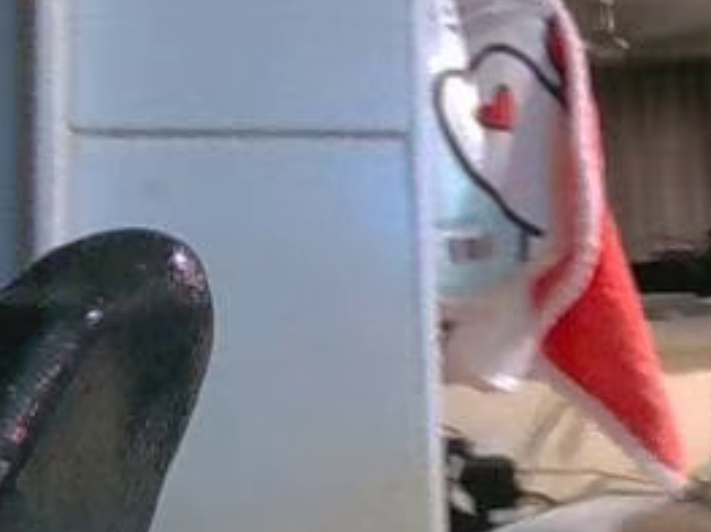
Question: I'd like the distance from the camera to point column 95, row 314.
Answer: I'd say 8.0 cm.

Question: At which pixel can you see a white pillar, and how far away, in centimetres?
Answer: column 231, row 14, 42.7 cm

